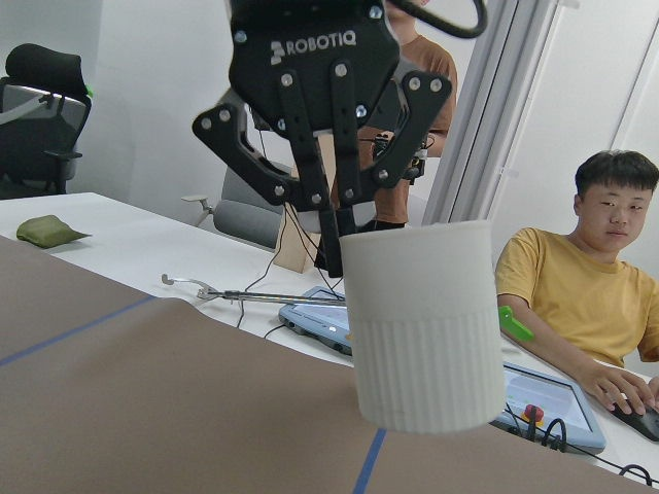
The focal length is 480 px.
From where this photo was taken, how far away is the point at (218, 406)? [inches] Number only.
20.9
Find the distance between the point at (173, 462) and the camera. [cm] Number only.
43.7
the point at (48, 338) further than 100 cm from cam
no
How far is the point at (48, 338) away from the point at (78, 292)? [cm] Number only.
13.5
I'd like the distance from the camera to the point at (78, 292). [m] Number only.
0.703
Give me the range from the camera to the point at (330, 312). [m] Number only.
1.020
